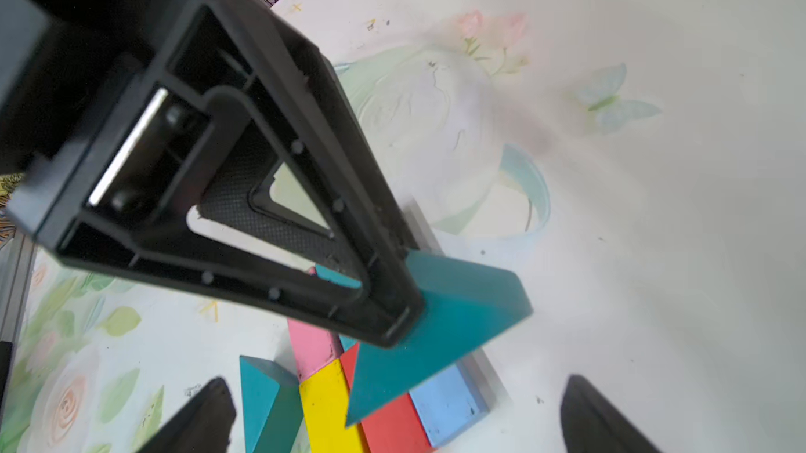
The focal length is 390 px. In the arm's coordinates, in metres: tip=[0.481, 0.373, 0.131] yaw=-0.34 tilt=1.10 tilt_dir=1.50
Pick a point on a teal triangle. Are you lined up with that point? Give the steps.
Teal triangle: at (453, 322)
Spot straight below the gripper: (514, 416)
Error right in the image ~ 0.014 m, after correcting for the viewing angle (in raw pixels, the point is left of the landing spot)
Error up in the image ~ 0.015 m
Image right, in the arm's axes = (cos(yaw), sin(yaw)) = (cos(-0.34), sin(-0.34)) = (0.943, -0.333)
Image up, in the arm's axes = (-sin(yaw), cos(yaw)) = (0.333, 0.943)
Move = error right * image right + error up * image up = 0.014 * (0.943, -0.333) + 0.015 * (0.333, 0.943) = (0.018, 0.009) m
New position = tip + move = (0.481, 0.373) + (0.018, 0.009) = (0.499, 0.382) m
Distance to move = sqrt(0.018**2 + 0.009**2) = 0.02012 m
Lined up (within 0.02 m)? 0.02012 >= 0.02, so no
